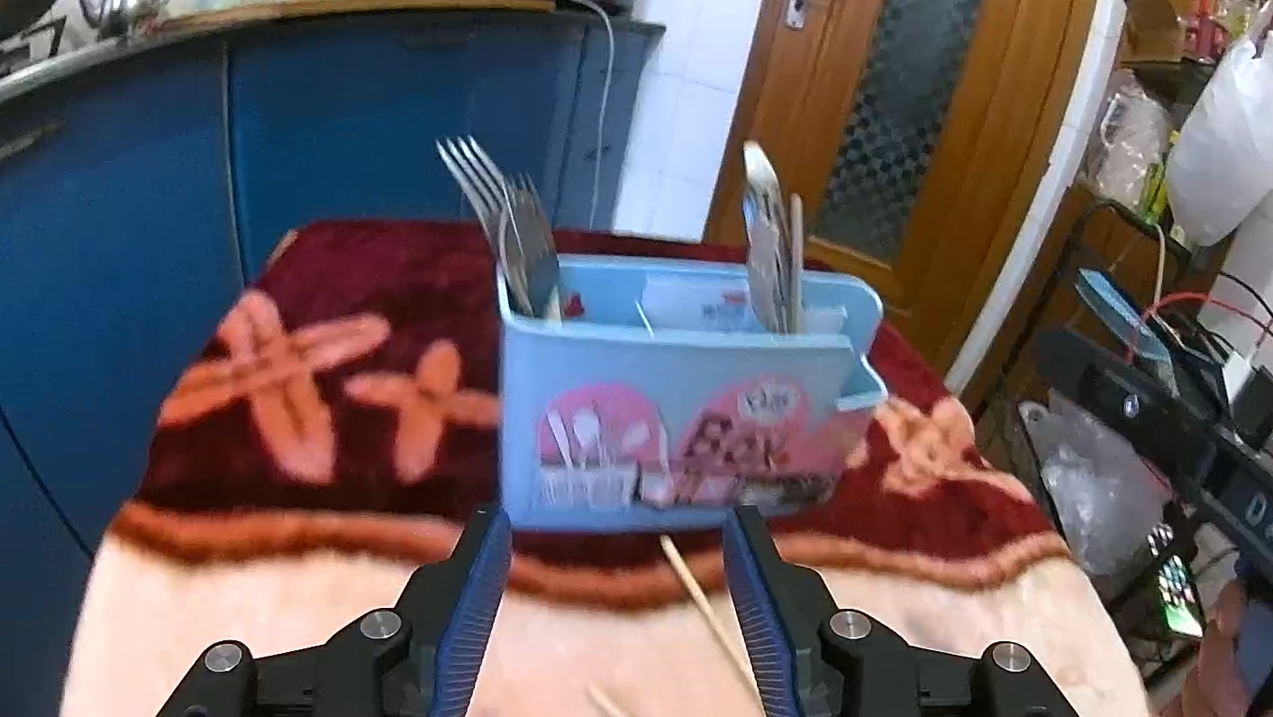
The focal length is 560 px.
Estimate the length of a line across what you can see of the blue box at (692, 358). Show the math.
Real span ~ 12.9 cm
Edges: (691, 261), (695, 527)
Apparent span = sqrt((695 - 691)**2 + (527 - 261)**2) = 266 px
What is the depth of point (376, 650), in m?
0.067
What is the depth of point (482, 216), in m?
0.211
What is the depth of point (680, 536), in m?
0.263
